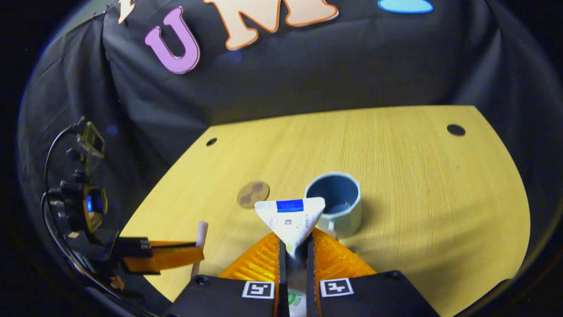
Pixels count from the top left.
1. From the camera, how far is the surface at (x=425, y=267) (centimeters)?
I'd say 17.1 centimeters.
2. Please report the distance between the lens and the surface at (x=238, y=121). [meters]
I'd say 0.744 meters.
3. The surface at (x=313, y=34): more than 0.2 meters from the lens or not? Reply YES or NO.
YES
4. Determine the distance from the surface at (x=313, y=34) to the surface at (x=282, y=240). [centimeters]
About 54.6 centimeters, straight-line.
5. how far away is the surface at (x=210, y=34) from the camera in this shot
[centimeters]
Looks like 44.3 centimeters.
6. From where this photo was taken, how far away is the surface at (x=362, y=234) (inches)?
About 10.6 inches.
